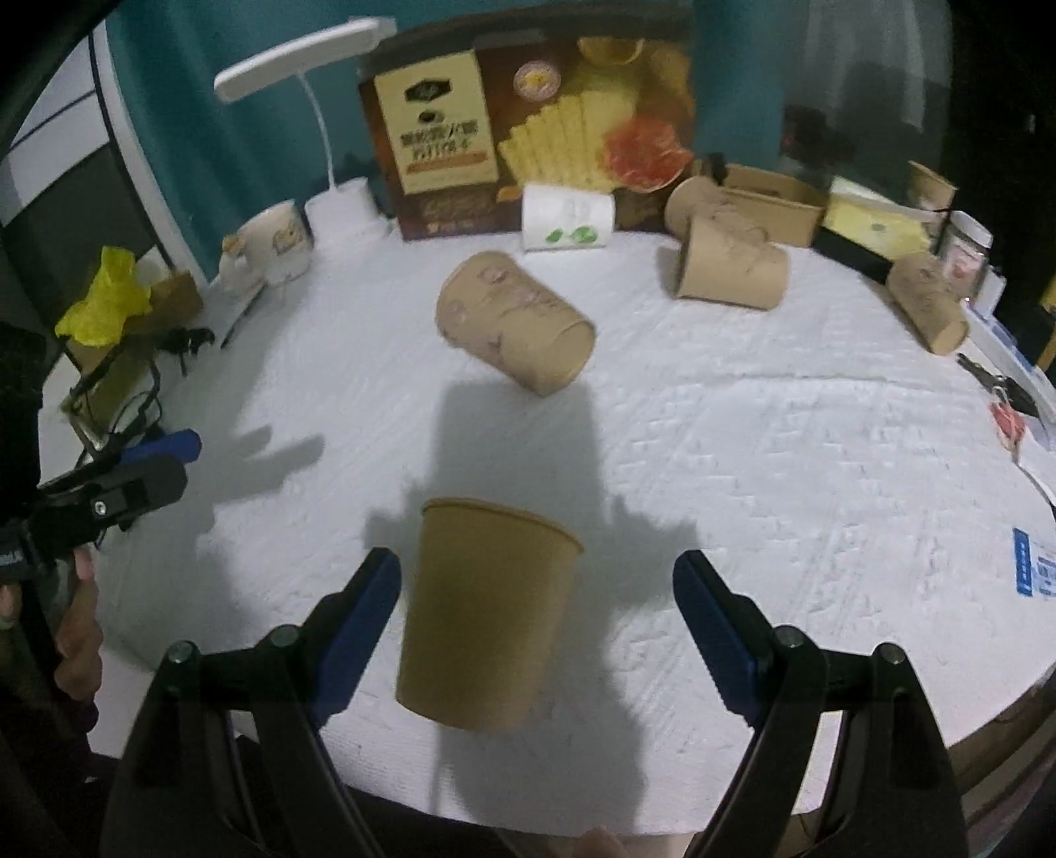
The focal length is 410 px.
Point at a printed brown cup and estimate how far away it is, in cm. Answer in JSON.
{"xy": [515, 323], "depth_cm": 22.1}
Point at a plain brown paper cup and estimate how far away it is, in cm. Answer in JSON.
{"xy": [488, 607], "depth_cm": 11.7}
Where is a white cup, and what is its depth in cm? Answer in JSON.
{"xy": [567, 218], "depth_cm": 32.4}
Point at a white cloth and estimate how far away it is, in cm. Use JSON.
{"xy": [759, 462], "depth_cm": 20.5}
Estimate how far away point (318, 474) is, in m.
0.239
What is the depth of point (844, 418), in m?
0.212
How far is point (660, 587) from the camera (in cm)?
17.6
